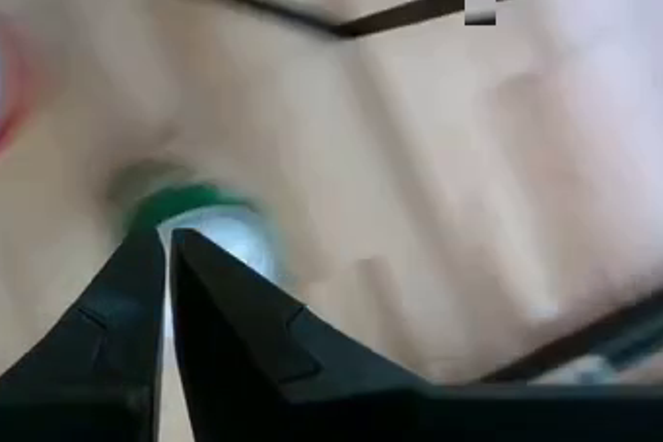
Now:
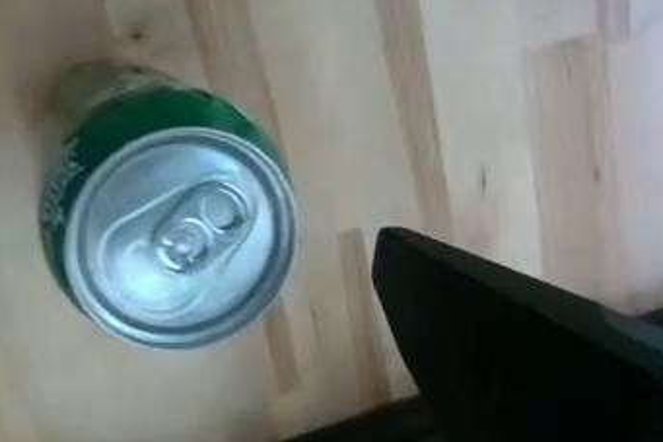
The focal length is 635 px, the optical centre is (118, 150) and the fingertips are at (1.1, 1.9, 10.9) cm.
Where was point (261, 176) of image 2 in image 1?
[258, 231]
